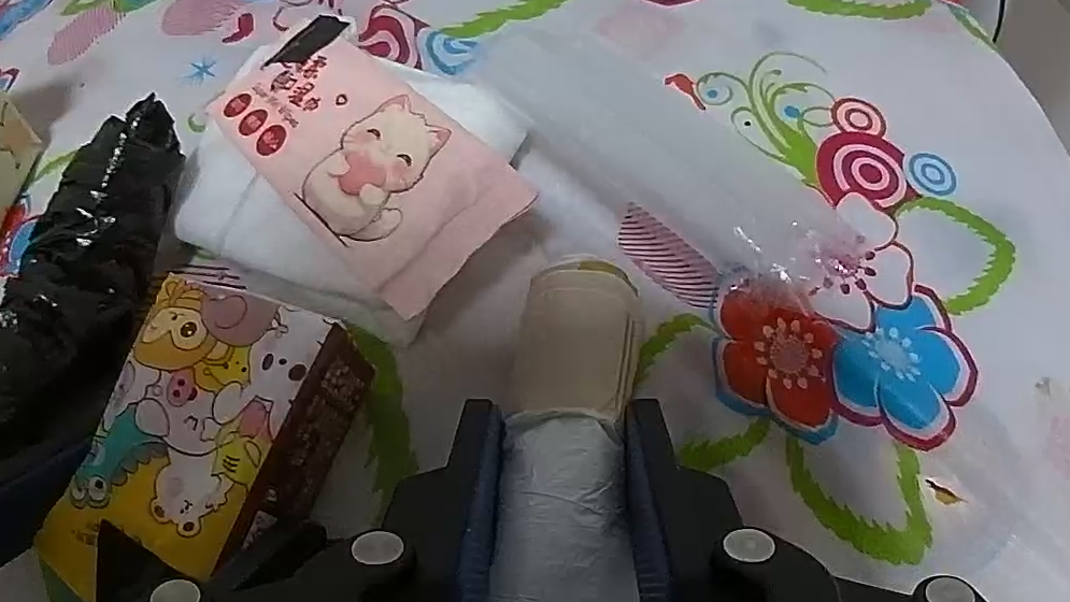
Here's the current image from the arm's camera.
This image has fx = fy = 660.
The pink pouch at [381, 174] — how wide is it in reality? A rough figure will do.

4 centimetres

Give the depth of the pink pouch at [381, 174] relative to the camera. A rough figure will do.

14 centimetres

